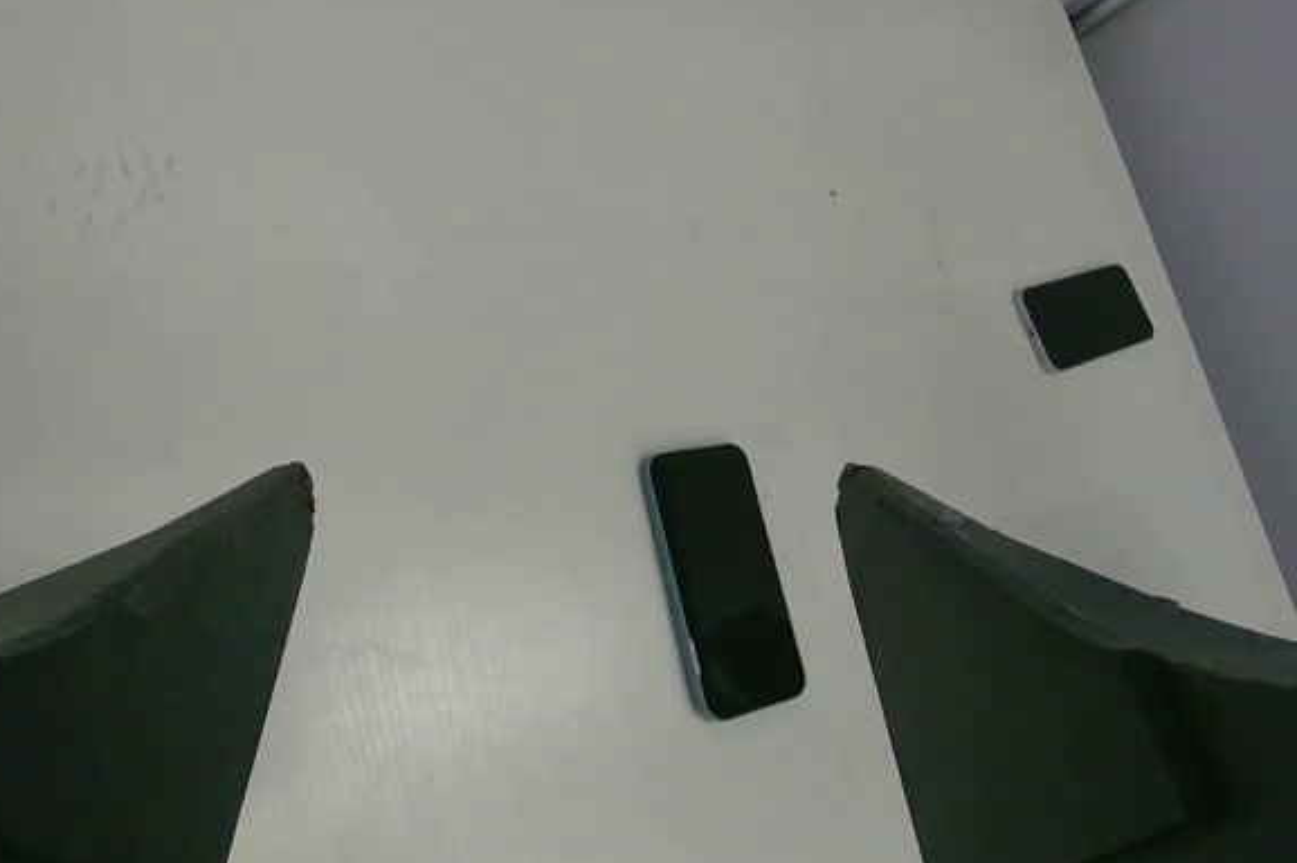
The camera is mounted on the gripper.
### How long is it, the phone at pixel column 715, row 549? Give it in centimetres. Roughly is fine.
15 cm, roughly.

